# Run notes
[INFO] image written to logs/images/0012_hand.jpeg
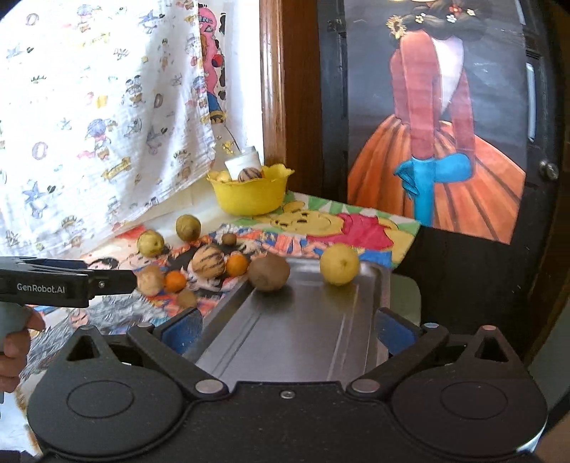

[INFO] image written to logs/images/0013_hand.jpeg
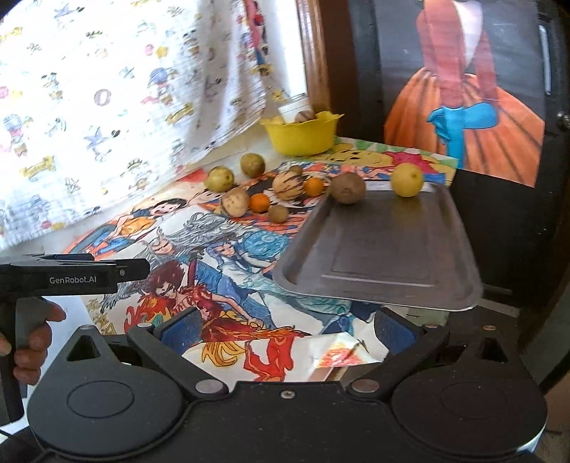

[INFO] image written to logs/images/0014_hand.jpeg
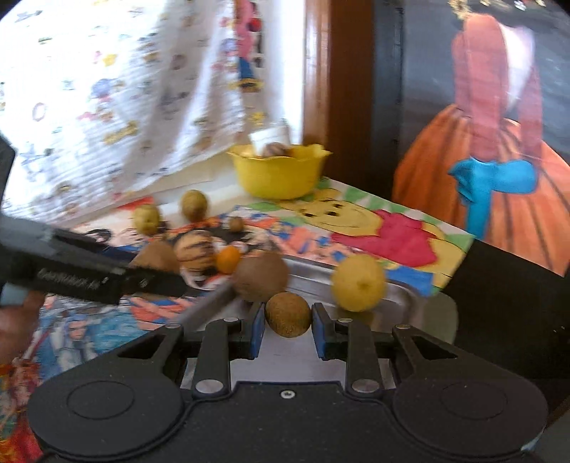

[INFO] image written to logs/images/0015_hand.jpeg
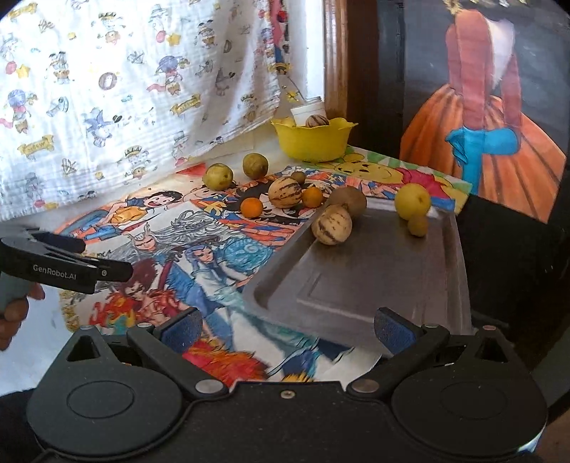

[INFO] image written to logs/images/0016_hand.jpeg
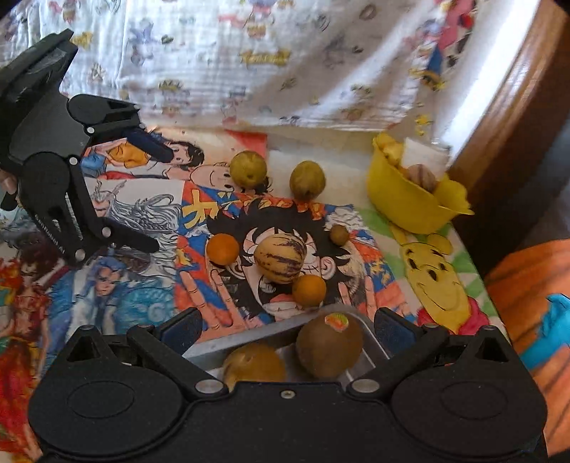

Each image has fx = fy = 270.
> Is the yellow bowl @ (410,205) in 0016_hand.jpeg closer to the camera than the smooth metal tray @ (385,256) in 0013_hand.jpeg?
No
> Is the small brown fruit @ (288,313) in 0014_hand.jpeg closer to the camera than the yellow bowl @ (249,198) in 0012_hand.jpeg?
Yes
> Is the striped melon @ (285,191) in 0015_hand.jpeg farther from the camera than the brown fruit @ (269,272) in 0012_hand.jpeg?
Yes
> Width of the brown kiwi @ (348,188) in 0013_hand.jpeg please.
5.5 cm
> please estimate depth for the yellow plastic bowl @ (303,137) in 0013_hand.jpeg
59.8 cm
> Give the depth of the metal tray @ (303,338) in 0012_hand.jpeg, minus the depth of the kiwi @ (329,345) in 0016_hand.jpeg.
7.7 cm
